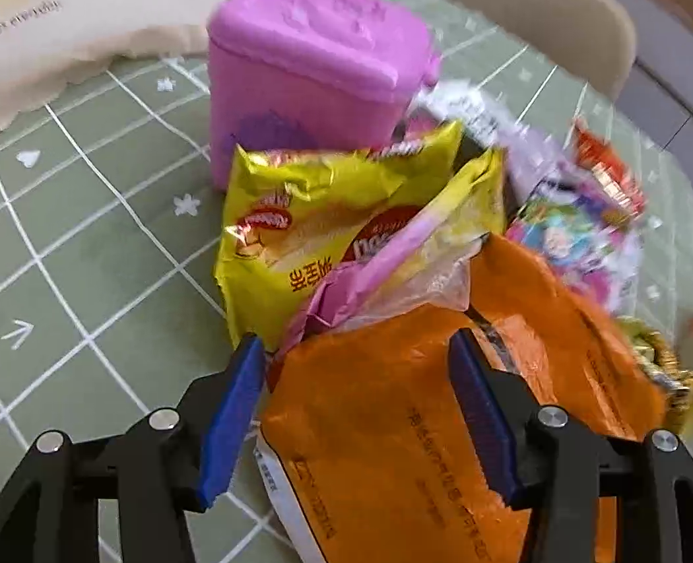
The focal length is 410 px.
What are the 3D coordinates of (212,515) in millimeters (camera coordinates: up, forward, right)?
(-83, 120, -47)

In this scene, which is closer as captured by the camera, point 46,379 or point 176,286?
point 46,379

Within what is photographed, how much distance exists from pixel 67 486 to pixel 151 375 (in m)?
0.085

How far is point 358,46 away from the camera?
11.8cm

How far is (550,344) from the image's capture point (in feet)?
0.388

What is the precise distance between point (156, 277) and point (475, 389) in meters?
0.131

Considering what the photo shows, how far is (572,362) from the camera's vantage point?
4.56 inches

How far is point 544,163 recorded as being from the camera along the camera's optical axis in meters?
0.185

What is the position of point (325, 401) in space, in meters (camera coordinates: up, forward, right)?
(-0.035, 0.115, -0.006)

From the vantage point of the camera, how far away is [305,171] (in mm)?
127

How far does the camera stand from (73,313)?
0.456 ft

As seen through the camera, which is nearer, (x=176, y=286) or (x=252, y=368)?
(x=252, y=368)

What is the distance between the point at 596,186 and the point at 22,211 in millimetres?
299

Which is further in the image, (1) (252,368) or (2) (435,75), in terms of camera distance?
(2) (435,75)

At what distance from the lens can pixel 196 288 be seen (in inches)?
6.34

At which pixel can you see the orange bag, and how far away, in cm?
(426, 455), 10.9 cm

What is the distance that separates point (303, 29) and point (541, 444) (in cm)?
13.5

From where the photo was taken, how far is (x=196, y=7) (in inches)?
8.66
